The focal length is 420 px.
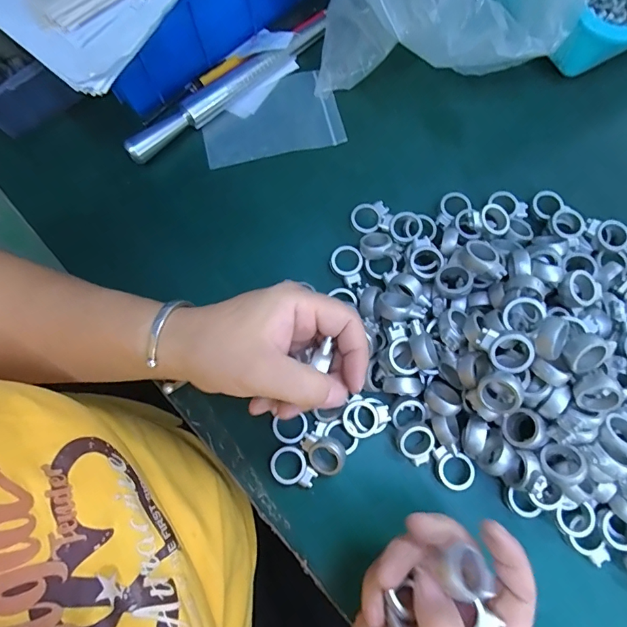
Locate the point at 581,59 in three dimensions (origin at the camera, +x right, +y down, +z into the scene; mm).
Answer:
(231, -219, 359)

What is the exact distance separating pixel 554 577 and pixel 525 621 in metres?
0.106

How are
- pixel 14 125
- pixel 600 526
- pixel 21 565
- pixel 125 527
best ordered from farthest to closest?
pixel 14 125, pixel 600 526, pixel 125 527, pixel 21 565

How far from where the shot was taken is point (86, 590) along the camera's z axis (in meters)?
0.186

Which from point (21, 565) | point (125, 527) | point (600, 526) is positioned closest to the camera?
point (21, 565)

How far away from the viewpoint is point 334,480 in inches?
12.23

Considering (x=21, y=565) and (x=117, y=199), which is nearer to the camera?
(x=21, y=565)

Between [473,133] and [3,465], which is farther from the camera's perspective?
[473,133]

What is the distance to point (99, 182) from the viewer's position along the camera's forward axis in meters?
0.380

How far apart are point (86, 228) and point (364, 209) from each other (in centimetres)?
25.0

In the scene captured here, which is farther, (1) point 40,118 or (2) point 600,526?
(1) point 40,118

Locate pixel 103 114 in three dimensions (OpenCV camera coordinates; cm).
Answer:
(-19.1, -18.1, 37.8)

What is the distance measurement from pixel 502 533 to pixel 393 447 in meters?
0.106

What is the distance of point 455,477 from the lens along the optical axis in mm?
301

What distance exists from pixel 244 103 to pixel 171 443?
1.006 feet

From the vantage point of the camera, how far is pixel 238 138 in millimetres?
375

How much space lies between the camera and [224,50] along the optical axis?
38.6 cm

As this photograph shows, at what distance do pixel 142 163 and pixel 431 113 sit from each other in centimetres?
26.0

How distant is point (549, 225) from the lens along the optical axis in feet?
1.116

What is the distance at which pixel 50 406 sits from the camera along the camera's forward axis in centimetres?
21.6

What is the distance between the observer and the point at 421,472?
31.0 centimetres

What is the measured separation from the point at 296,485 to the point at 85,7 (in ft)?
1.211

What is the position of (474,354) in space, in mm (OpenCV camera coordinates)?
(107, 27, 278)
